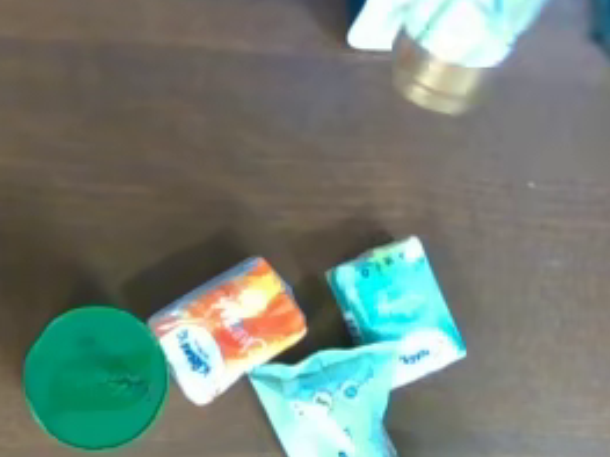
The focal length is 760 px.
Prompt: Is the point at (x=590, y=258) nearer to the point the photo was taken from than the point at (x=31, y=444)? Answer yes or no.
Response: No

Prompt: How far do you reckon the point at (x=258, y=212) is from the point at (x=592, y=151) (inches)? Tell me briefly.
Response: roughly 8.7 inches

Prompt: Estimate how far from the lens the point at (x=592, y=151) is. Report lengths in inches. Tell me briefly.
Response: 20.3 inches, roughly.

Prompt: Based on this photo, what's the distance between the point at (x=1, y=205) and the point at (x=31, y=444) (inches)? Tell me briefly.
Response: Just about 5.3 inches.

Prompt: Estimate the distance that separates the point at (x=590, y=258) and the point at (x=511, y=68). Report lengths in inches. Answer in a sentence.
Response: I get 5.1 inches.

